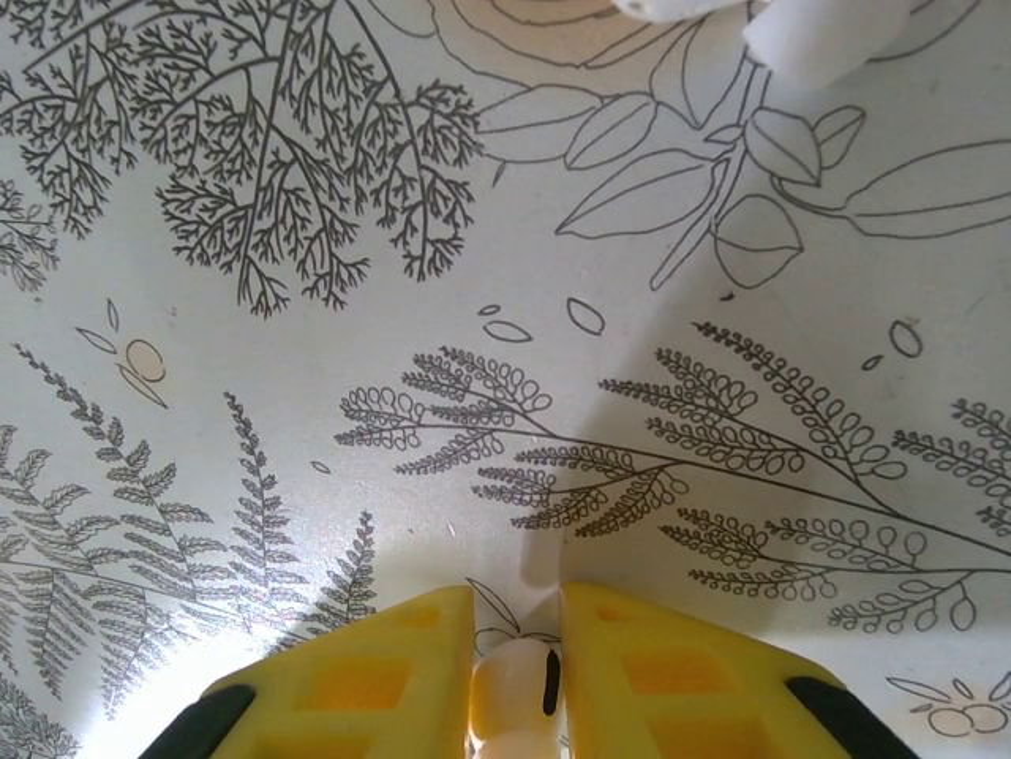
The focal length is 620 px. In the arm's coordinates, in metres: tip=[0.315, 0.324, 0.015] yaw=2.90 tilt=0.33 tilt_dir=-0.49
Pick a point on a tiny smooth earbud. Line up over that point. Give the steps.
Tiny smooth earbud: at (507, 704)
Where the gripper would land: (522, 604)
Offset right in the image ≈ 0.001 m
Offset up in the image ≈ -0.009 m
Image right, in the arm's axes = (cos(yaw), sin(yaw)) = (cos(2.90), sin(2.90)) = (-0.971, 0.239)
Image up, in the arm's axes = (-sin(yaw), cos(yaw)) = (-0.239, -0.971)
Move = offset right × image right + offset up × image up = 0.001 × (-0.971, 0.239) + (-0.009) × (-0.239, -0.971) = (0.001, 0.009) m
New position = tip + move = (0.315, 0.324) + (0.001, 0.009) = (0.316, 0.333) m
Length of the move = √(0.001² + 0.009²) = 0.009 m
Lined up before the move (within 0.02 m)? 0.009 < 0.02, so yes
